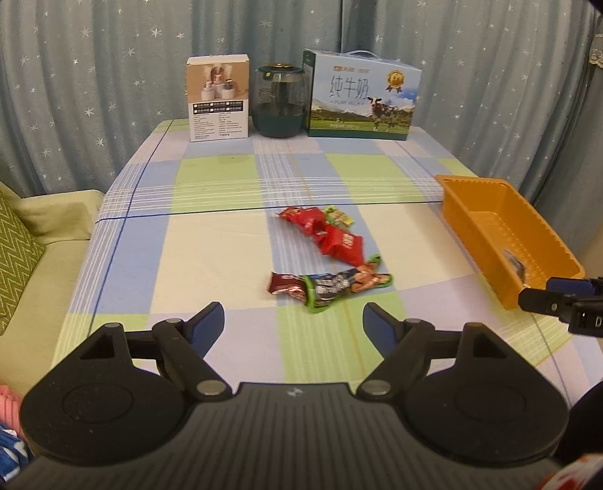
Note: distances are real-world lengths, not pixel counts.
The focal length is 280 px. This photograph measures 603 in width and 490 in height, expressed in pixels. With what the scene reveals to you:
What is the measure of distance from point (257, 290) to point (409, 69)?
2.000 ft

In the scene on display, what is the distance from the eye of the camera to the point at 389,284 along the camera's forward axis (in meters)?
0.336

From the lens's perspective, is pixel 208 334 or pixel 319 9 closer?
pixel 208 334

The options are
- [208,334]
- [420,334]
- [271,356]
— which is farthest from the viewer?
[271,356]

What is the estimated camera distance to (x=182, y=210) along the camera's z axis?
1.346 feet

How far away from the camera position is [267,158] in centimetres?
54.2

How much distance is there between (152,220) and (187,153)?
217mm

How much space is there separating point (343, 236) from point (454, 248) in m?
0.199

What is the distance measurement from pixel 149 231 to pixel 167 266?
0.265ft

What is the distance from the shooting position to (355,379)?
24.8 centimetres

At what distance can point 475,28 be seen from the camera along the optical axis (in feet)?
1.955

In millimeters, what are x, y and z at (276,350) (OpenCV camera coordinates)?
(-18, 113, 267)

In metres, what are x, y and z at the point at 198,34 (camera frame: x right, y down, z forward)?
(-0.263, -0.561, 0.589)

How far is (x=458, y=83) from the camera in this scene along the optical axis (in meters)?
0.752

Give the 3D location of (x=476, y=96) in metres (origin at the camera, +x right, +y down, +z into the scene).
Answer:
(0.725, -0.564, 0.840)

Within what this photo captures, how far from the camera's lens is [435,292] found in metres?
0.331

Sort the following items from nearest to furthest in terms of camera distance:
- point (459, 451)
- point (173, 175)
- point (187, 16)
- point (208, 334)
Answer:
1. point (459, 451)
2. point (208, 334)
3. point (173, 175)
4. point (187, 16)

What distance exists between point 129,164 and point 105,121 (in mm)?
380

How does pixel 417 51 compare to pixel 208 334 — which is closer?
pixel 208 334

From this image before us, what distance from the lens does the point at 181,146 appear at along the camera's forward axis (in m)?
0.567

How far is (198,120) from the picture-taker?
0.556 meters

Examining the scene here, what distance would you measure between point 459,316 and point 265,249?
10.61 inches
